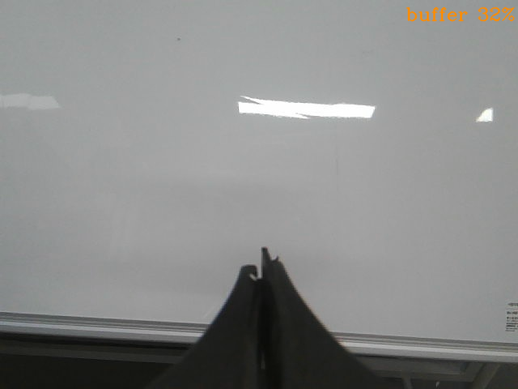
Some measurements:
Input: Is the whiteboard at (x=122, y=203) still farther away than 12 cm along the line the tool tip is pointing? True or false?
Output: True.
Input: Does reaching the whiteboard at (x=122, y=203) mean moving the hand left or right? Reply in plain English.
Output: Confirmed: left.
